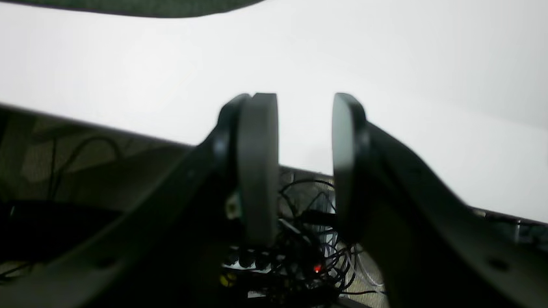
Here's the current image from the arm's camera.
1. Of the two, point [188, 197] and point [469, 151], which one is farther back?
point [469, 151]
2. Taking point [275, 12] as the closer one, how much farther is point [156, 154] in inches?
29.4
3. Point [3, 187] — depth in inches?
31.8
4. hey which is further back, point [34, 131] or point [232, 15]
point [34, 131]
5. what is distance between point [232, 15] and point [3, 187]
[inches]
32.8
